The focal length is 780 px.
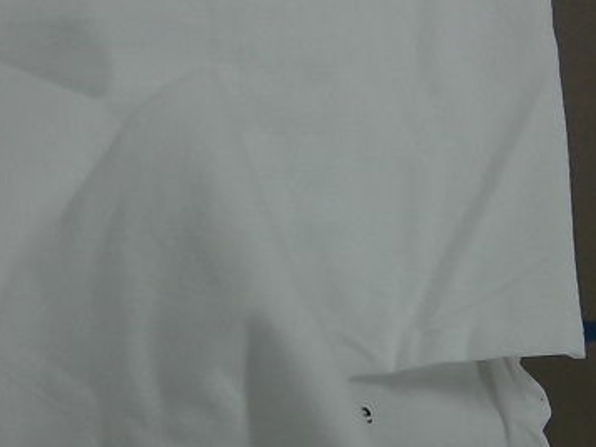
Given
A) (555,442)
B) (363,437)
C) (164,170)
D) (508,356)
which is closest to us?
(363,437)

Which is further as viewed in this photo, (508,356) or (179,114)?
(508,356)

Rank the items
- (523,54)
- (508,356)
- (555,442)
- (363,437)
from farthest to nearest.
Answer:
(523,54)
(555,442)
(508,356)
(363,437)

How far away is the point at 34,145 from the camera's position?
252 millimetres

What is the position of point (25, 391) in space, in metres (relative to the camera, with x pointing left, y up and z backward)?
(0.081, -0.050, -0.236)

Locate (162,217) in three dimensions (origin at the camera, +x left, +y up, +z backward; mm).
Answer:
(42, 2, -248)

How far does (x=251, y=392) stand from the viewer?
230 millimetres

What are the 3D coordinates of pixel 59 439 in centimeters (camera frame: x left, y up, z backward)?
(7.2, -6.5, -23.6)

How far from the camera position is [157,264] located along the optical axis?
243mm

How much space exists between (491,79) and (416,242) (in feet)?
0.299

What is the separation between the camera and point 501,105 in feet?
1.159

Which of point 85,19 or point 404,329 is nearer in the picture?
point 85,19

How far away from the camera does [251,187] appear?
0.262 m

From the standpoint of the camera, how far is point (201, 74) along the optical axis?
282 mm

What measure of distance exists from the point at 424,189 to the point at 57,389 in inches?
6.59

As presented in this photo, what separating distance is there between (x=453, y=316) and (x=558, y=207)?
0.069 meters

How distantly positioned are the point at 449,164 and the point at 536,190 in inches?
1.54

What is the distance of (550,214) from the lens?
32.7 centimetres

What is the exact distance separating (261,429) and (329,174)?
11.3 cm

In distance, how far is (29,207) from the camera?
24.8cm

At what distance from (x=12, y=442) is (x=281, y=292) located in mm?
91

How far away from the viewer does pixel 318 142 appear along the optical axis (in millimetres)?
304
